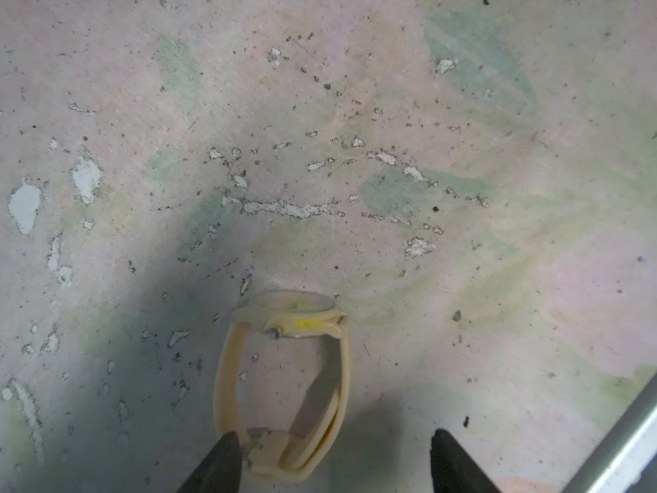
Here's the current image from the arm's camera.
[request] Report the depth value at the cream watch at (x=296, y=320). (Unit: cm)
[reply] 11.7
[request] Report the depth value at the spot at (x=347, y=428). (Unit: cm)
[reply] 11.3
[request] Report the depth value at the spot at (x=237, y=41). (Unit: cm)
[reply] 13.1
